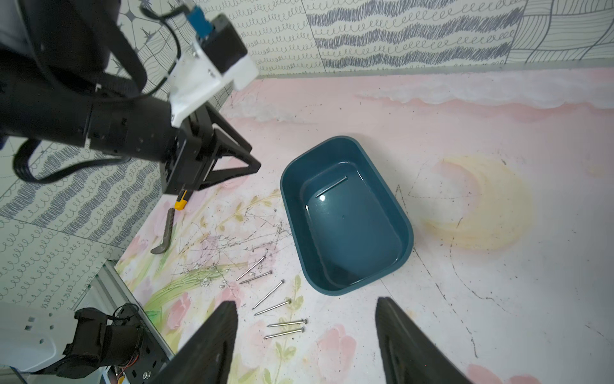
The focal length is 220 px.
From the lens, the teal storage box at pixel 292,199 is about 0.421 m away.
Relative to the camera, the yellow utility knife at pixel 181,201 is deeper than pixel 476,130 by 0.230 m.
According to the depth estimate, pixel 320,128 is 0.530 m from the camera.
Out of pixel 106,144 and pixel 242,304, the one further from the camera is pixel 242,304.
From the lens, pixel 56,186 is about 0.524 m away.
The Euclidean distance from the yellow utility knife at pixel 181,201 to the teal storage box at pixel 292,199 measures 0.370 m.
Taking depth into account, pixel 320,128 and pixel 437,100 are 0.251 m apart.
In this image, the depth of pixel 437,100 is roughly 0.431 m.
